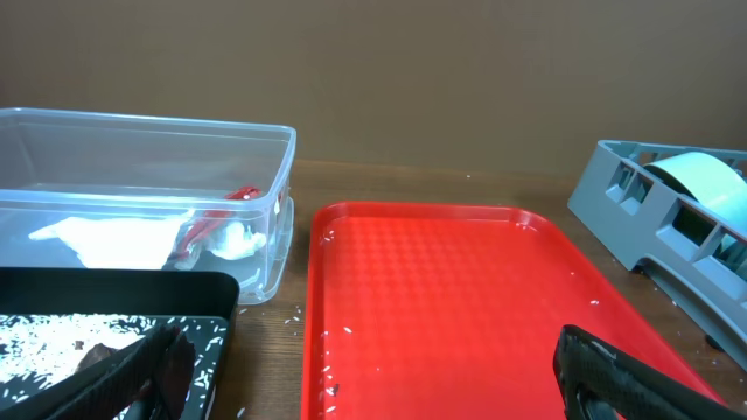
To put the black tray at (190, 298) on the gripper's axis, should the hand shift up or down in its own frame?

down

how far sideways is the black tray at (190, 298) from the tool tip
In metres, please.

0.146 m left

